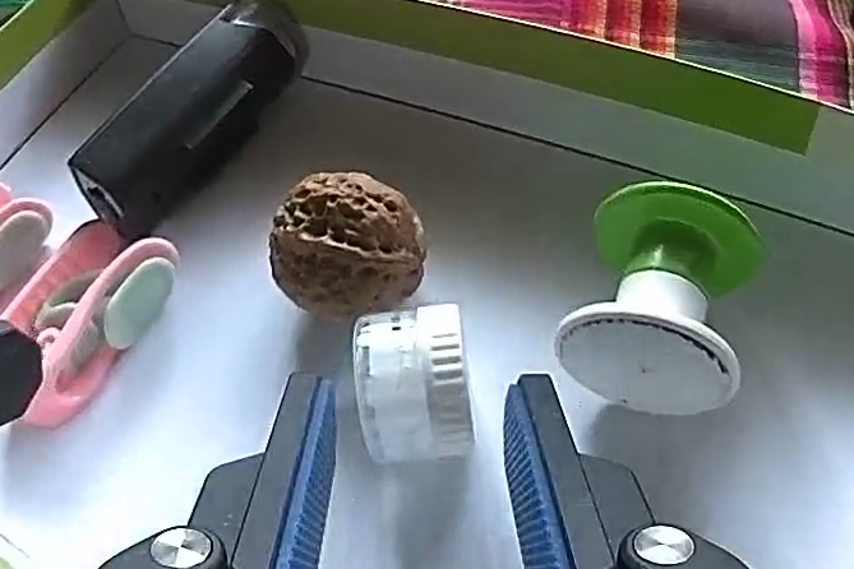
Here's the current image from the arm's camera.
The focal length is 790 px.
(1) Pretend the robot grabs the spool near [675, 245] and brings it to the walnut. Does the gripper carry it left or right in the frame?
Solution: left
(2) The pink clip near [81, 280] is the target. Which way does the walnut have to move in the image to reach it, right or left?
Solution: left
(3) Is the walnut too wide to fit between gripper fingers opened all the way to 50 mm? (yes/no)
Solution: no
